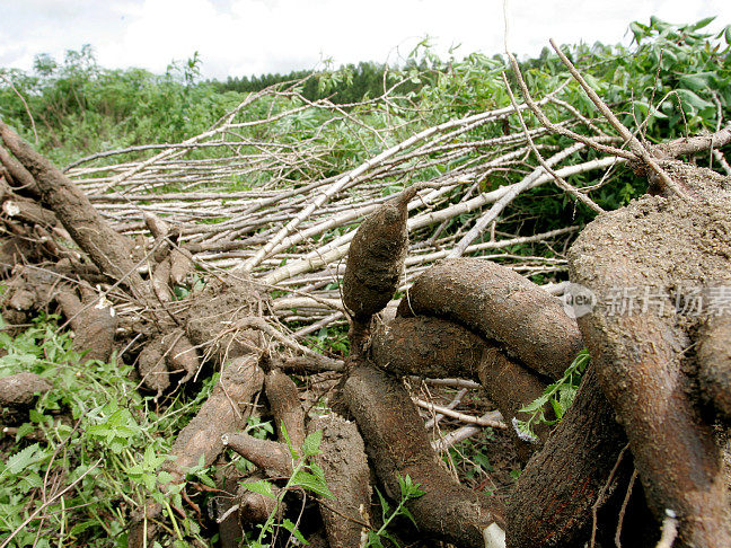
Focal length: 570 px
Is the muddy cassava root seen at (499, 310) less than 30 centimeters away from where the picture was taken?

No

Looking at this photo, what's the depth of the spot at (696, 512), in cm?

39.4 centimeters

What's the camera's distance to the spot at (616, 325), in cm?

44.1 centimeters

What distance is the spot at (379, 248) from the camera at, in cm?

68.9 centimeters

Next, the distance between the spot at (616, 325) and the muddy cassava root seen at (499, 310). Use cm.

20.7 centimeters

distance from camera to the spot at (714, 257), in cm?

47.5 centimeters

Not the pixel distance, the real one: how far is the spot at (714, 257) from the spot at (379, 248), in cm?

34.8 centimeters

